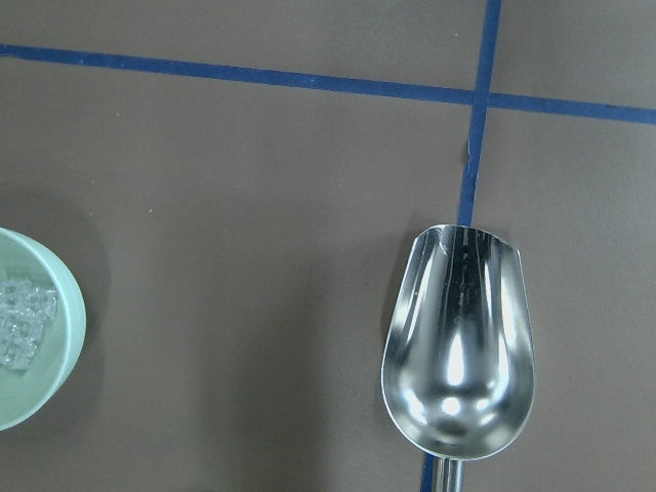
Q1. At what distance from the camera does the bowl at [51, 350] appear? Report lengths in centimetres. A rough figure will do.
A1. 34 centimeters

Q2. Say whether the surface at [174, 287] is located less than 81 centimeters from the camera that shot this. (Y/N)
A2. Y

Q3. What depth would a depth sensor at the camera report for the empty metal scoop at [458, 350]? Report lengths in centimetres. A rough figure will do.
A3. 31 centimeters

Q4. Please tell me the depth of the surface at [495, 392] as seen from the camera. Report lengths in centimetres. A rough figure will do.
A4. 31 centimeters

Q5. Next, the distance between the surface at [174, 287] and the empty metal scoop at [458, 350]. Report lengths in centimetres. A rough figure will do.
A5. 20 centimeters

Q6. Give me the range from the camera to the surface at [298, 172]. Report lengths in centimetres. A rough figure will do.
A6. 34 centimeters

